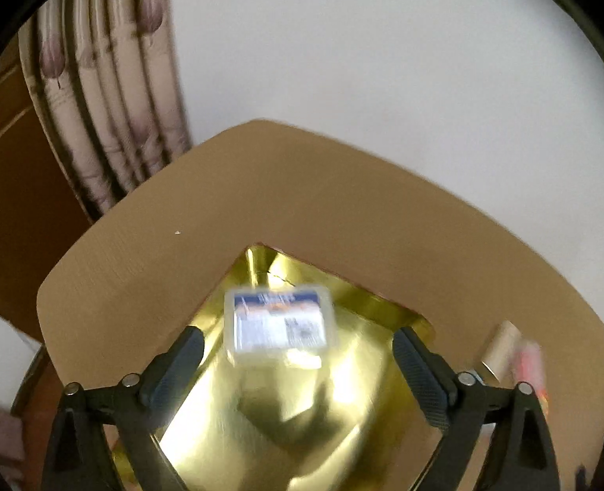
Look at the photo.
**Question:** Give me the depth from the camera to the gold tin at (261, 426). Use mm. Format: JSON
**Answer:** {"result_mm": 166}

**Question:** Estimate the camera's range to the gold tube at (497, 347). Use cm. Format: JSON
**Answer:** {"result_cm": 21.6}

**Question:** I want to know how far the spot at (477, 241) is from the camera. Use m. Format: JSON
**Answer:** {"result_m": 0.336}

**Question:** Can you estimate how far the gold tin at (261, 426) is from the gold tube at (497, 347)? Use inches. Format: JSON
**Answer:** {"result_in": 11.6}

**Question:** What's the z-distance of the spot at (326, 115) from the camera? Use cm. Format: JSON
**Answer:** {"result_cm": 45.3}

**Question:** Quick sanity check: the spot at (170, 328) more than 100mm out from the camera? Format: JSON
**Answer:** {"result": true}

